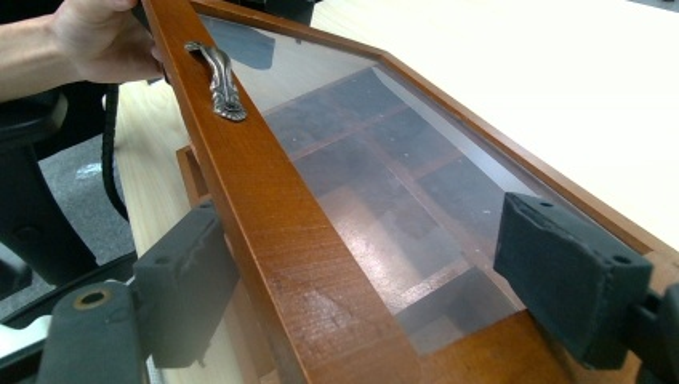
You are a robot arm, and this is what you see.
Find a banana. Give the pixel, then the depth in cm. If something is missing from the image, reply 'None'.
None
Determine whether the spot at pixel column 146, row 85 or the spot at pixel column 303, row 314 is closer to the camera.
the spot at pixel column 303, row 314
Need depth of the spot at pixel column 591, row 354 from the camera. No need to be exact.
7 centimeters
